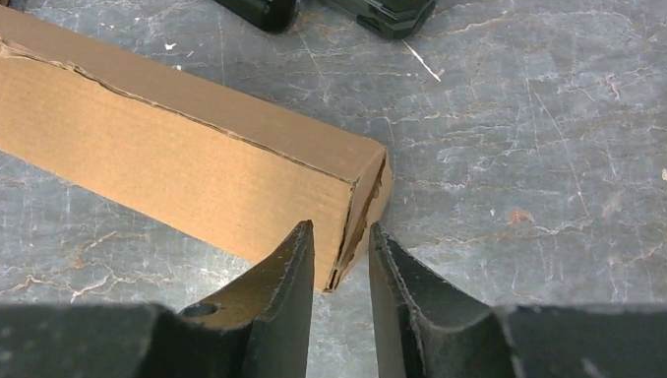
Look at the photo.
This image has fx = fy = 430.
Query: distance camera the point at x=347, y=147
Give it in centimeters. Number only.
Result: 19
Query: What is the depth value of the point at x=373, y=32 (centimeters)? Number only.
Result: 38
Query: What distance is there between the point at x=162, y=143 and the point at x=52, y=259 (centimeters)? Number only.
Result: 28
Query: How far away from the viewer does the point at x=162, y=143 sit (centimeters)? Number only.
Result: 19
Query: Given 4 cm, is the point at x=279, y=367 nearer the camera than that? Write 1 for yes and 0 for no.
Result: 0
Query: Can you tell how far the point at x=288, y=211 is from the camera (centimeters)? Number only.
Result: 18
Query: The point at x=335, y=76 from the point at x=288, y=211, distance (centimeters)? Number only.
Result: 23
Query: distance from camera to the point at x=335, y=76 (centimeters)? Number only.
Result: 38
